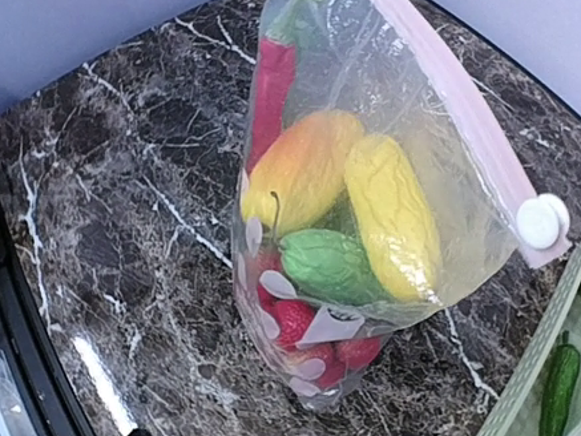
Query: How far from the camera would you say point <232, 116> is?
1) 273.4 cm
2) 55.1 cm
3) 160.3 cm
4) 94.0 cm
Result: 2)
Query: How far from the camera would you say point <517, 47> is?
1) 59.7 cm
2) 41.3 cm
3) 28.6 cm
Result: 1)
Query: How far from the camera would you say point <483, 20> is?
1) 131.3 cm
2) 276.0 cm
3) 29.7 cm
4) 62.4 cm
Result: 4)
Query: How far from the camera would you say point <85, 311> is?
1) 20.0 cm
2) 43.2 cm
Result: 2)
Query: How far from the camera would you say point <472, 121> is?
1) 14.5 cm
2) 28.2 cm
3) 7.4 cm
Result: 1)
